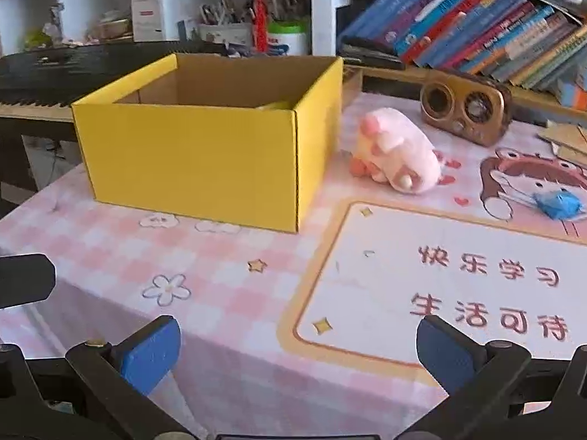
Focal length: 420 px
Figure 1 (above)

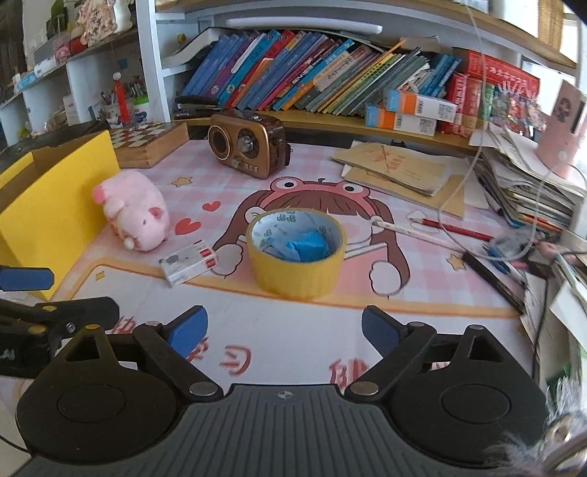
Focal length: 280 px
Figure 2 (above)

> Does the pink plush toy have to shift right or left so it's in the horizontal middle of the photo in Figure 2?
right
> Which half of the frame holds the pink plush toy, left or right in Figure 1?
right
